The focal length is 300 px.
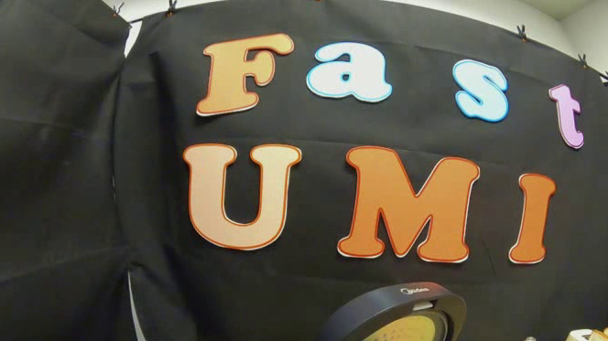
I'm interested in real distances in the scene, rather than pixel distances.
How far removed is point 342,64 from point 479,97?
0.409m

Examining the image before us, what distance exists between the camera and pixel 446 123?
727 mm

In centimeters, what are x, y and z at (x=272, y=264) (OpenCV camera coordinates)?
(-8.5, 27.8, 72.5)

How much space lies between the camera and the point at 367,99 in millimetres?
763

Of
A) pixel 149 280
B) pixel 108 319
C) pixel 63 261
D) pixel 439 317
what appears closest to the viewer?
pixel 439 317

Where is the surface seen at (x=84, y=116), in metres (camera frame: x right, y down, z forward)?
(-0.645, -0.228, 0.688)

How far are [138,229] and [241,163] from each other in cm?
43.4

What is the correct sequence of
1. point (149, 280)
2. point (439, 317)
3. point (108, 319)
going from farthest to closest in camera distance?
point (149, 280) → point (108, 319) → point (439, 317)

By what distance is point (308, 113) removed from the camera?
0.766m

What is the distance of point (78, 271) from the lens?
0.565m

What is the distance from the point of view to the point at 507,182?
687 mm

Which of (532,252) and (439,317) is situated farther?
(532,252)

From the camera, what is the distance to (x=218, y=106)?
2.618 ft

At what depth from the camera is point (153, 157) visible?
0.854 m

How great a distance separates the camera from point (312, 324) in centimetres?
69.4

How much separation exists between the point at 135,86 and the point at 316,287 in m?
0.938

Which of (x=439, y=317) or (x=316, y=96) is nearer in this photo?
(x=439, y=317)

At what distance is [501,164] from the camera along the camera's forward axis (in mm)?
695

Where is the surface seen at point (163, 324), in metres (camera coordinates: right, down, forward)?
(-0.498, 0.571, 0.789)

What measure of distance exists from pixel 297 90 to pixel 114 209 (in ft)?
2.266

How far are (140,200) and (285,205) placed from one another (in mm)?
489

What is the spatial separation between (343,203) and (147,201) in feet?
2.002

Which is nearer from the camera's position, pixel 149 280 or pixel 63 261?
pixel 63 261
